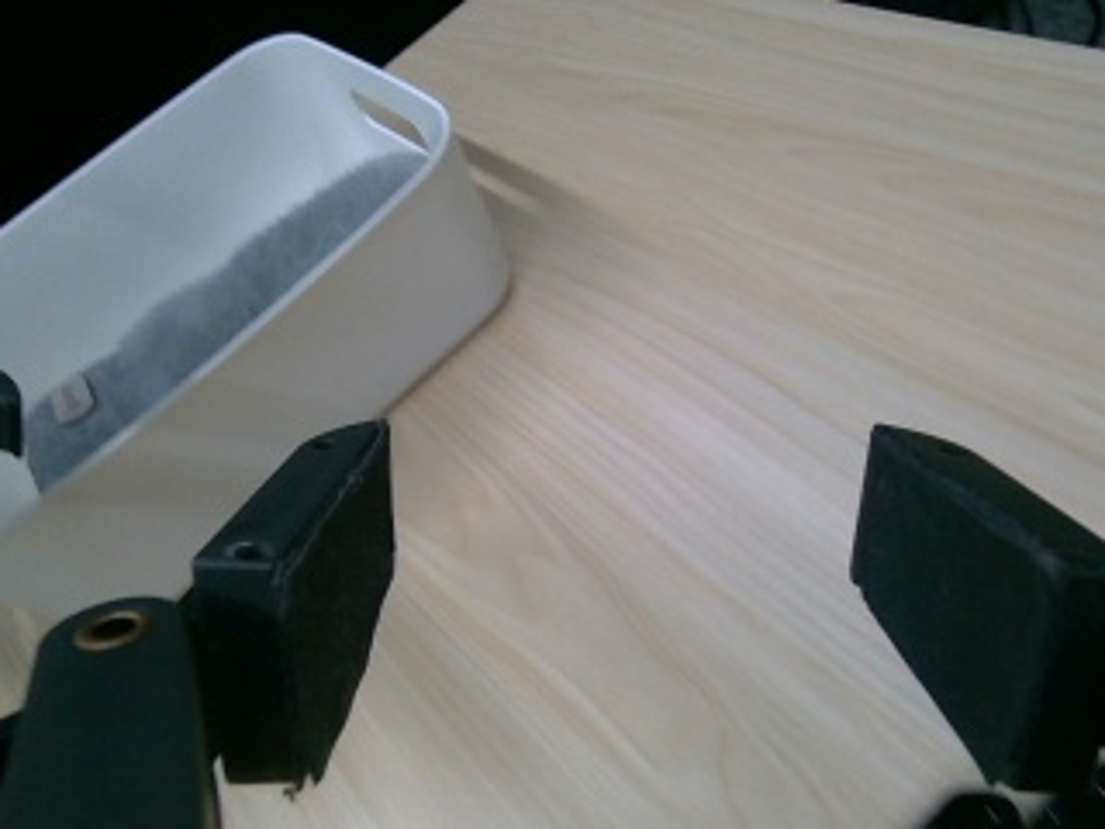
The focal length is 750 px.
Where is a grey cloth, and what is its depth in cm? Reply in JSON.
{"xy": [198, 319], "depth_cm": 34.1}
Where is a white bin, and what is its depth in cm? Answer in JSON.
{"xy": [36, 305], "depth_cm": 40.4}
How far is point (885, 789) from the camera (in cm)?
22.1
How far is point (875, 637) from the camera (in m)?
0.24
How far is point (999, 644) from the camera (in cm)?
7.1
